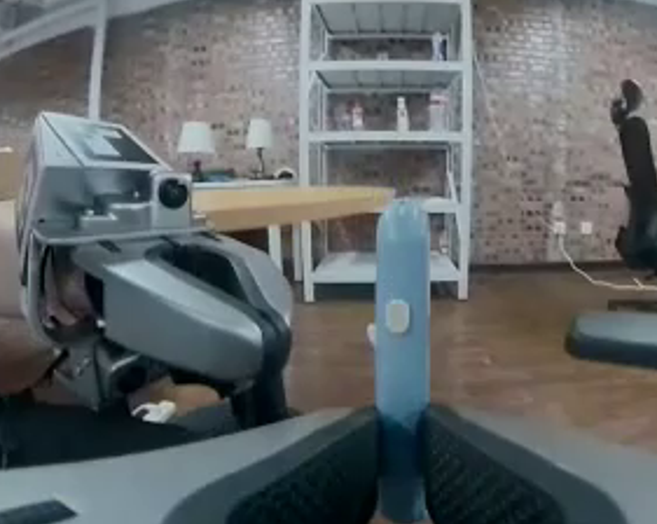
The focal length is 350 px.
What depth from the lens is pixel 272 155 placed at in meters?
2.564

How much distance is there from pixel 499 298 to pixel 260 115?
2089 mm

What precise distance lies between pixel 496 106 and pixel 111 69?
10.589 feet

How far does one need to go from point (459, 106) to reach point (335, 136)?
92.9cm

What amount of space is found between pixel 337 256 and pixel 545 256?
155.1cm

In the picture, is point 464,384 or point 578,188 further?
point 578,188

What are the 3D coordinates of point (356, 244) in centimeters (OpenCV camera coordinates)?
(19.9, -12.5, 254.3)

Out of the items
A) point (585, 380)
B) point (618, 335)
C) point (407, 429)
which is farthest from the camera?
point (585, 380)

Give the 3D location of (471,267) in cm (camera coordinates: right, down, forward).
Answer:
(103.7, 5.6, 243.3)

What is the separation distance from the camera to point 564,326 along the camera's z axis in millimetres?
1451

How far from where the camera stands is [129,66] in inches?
104.20

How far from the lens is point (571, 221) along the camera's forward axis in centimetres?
217.4

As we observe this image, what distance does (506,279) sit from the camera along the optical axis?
7.227 ft

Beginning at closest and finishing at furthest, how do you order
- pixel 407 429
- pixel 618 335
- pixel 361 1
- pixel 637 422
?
pixel 407 429 → pixel 618 335 → pixel 637 422 → pixel 361 1

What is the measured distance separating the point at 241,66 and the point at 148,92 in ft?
2.849

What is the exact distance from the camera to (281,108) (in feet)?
8.098

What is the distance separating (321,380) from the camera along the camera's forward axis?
4.262 ft

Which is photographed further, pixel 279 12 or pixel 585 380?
pixel 279 12

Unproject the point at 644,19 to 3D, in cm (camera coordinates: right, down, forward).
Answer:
(237.1, -188.1, 163.5)

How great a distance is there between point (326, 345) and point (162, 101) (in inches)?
93.76

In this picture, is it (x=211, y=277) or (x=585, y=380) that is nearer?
(x=211, y=277)

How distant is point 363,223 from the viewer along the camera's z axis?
2.493m

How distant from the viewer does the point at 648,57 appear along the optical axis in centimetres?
170.6
